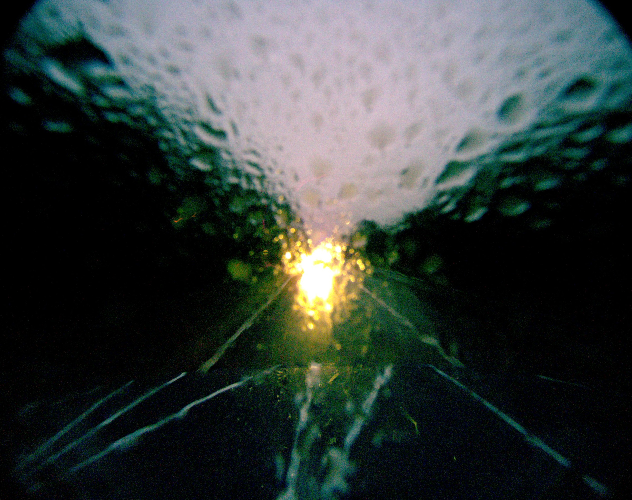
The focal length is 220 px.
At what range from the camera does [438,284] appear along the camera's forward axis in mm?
10632

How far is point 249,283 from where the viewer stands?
12.8m

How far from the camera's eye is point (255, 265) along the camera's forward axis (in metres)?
33.0

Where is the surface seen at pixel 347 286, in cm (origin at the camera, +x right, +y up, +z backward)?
(136, -153, -991)

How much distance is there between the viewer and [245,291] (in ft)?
34.2

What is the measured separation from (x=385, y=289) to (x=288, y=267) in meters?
17.1

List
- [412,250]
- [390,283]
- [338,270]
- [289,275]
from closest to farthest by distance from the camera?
1. [390,283]
2. [289,275]
3. [338,270]
4. [412,250]

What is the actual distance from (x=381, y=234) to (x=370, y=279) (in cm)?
4651

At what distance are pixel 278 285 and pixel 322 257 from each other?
11.7 m

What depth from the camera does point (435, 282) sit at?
36.4ft

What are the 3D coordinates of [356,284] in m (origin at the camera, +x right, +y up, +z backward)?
(1.86, -1.52, -10.45)

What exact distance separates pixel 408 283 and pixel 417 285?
2.24 ft

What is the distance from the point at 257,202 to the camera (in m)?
34.5

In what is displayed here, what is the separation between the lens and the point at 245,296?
29.7 feet

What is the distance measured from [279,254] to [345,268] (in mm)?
28915

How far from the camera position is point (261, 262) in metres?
39.0

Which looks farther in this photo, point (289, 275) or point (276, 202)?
point (276, 202)

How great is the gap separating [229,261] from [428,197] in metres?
31.5

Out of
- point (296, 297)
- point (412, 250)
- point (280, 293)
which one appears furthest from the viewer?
point (412, 250)

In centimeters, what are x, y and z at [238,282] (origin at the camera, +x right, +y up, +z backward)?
(-496, -186, -1396)

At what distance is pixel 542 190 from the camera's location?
12.6 metres

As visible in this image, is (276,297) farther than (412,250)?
No

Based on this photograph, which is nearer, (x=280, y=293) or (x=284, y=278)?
(x=280, y=293)
